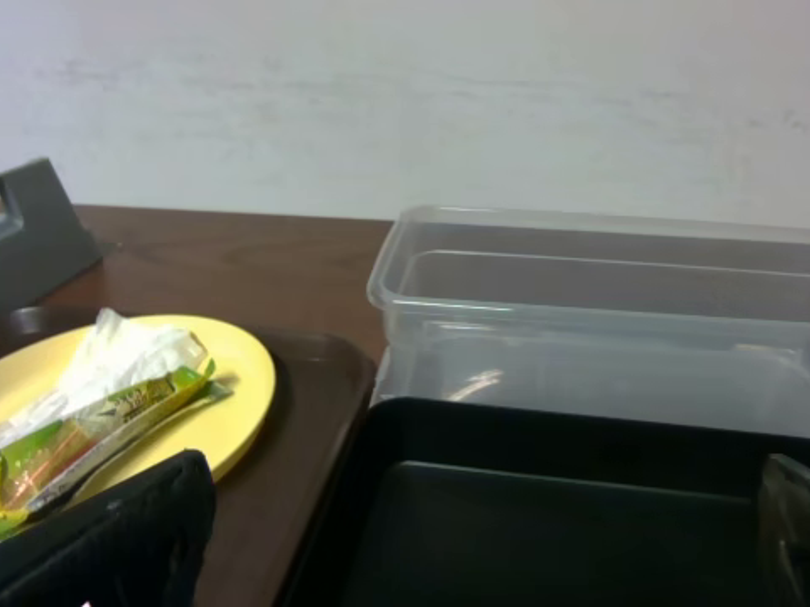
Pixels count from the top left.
- Would you need to subtract from the wrapper's x-coordinate to reach the centre's x?
A. no B. yes
- A. no
- If the gripper's shell got scuffed by the wrapper, which side, right or left in the camera's view, would the scuff most likely be on?
A. right B. left
- B. left
- Which way should the tub at (650, 321) slide to reach the nearer side edge of the photo, left or right?
A. left B. right
- B. right
